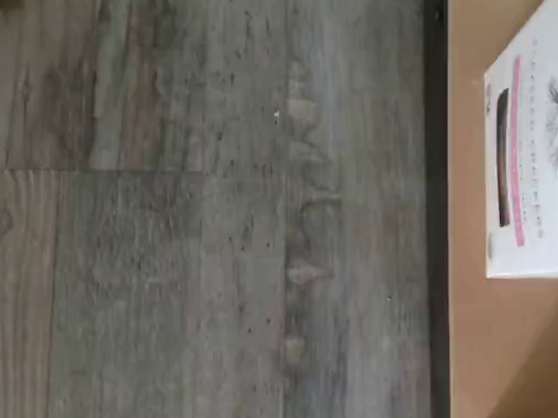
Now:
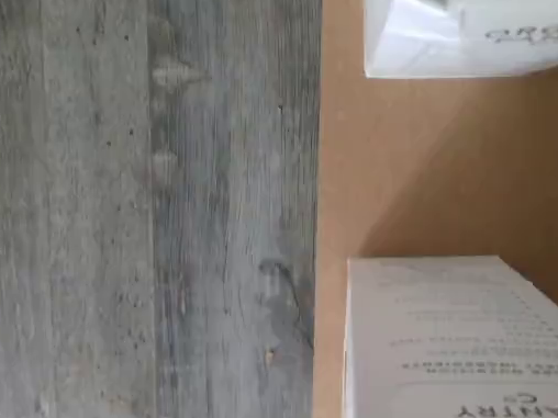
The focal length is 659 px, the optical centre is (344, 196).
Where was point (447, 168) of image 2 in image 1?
[552, 348]
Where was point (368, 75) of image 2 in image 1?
[488, 276]
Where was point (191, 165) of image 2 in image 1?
[317, 348]
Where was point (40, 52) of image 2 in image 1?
[197, 256]
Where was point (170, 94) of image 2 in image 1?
[301, 289]
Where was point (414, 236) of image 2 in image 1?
[531, 405]
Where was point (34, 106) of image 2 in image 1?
[189, 301]
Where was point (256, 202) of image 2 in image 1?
[370, 379]
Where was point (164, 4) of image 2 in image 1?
[298, 219]
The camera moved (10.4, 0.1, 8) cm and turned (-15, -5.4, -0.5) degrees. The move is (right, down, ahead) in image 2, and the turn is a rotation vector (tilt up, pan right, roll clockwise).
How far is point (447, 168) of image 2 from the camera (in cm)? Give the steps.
Same point in image 1: (552, 348)
Lens distortion: small
Without the rotation = (552, 348) rotated by (15, 5.4, 0.5) degrees = (616, 177)
Disparity in x = 616 - 447 = 169 px
Pixels from centre = 616 - 344 = 272 px
Depth = (focal length · move right - pixels from centre · move ahead) / disparity = (659 · 10.4 - 272 · 8) / 169 = (6853.6 - 2176) / 169 = 4677.6 / 169 = 27.7 cm
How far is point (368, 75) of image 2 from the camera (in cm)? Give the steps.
Same point in image 1: (488, 276)
Lens distortion: small
Without the rotation = (488, 276) rotated by (15, 5.4, 0.5) degrees = (555, 104)
Disparity in x = 555 - 368 = 187 px
Pixels from centre = 555 - 344 = 211 px
Depth = (focal length · move right - pixels from centre · move ahead) / disparity = (659 · 10.4 - 211 · 8) / 187 = (6853.6 - 1688) / 187 = 5165.6 / 187 = 27.6 cm
